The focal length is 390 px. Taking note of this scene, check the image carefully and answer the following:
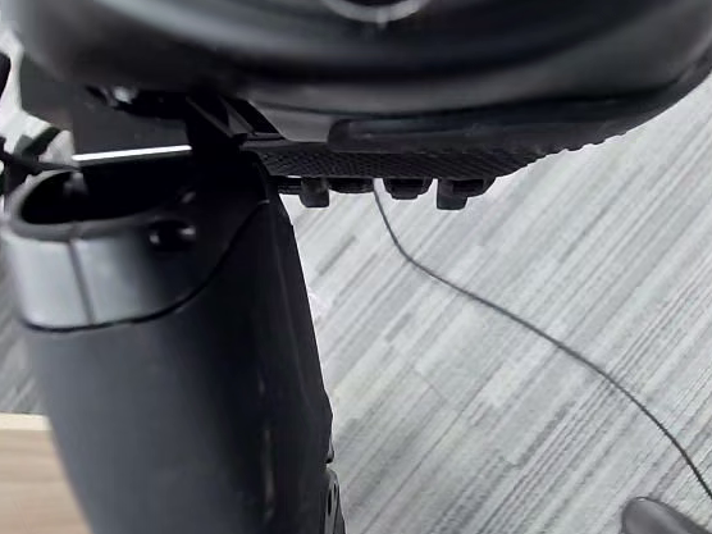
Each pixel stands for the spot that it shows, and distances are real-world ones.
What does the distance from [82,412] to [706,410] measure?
71.4cm

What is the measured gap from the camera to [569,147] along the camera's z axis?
63 mm

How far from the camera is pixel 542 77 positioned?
1.95 inches

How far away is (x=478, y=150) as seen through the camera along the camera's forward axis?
6.7cm

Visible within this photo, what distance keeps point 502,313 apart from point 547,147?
663 mm

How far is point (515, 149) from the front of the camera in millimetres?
64

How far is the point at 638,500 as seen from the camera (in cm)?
52.1

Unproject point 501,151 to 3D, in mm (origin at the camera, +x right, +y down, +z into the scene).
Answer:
(25, -20, 67)

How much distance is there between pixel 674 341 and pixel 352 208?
0.620 meters

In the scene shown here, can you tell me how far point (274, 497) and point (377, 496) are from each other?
2.338 feet

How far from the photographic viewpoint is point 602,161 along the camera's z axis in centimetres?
69.0

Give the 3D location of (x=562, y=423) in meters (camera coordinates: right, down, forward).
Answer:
(0.312, 0.236, 0.588)

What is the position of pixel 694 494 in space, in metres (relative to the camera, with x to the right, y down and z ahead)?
(0.440, 0.296, 0.498)

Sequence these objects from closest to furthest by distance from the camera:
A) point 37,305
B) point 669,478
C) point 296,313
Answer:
point 37,305 → point 296,313 → point 669,478

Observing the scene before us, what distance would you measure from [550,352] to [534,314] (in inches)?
2.59

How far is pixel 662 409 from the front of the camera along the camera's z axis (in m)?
0.542

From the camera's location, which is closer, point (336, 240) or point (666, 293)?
point (666, 293)

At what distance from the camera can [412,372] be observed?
713 millimetres

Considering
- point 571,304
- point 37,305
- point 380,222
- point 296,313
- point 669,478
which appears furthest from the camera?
point 380,222

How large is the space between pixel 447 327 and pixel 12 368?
1.427 metres

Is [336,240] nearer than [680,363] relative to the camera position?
No

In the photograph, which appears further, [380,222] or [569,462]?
[380,222]

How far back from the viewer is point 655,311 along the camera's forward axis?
0.585 metres
